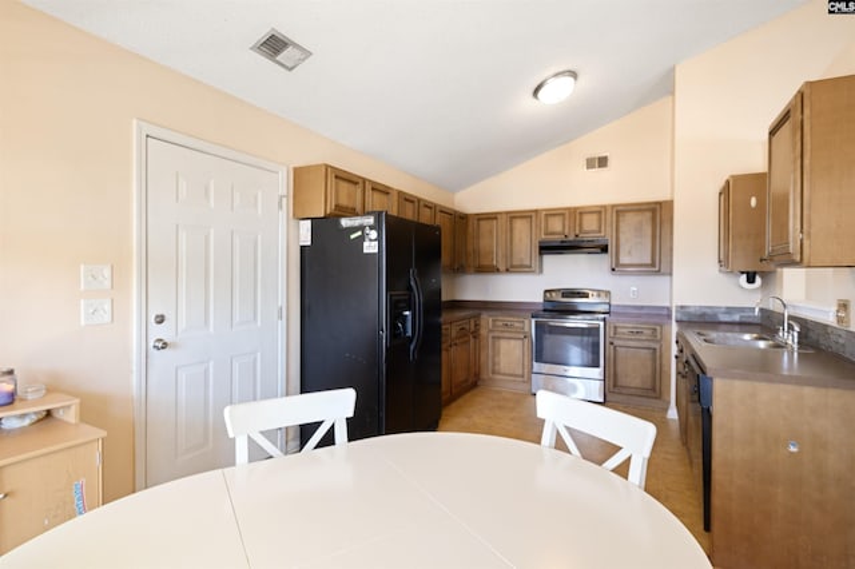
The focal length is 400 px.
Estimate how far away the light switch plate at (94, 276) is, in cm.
185.0
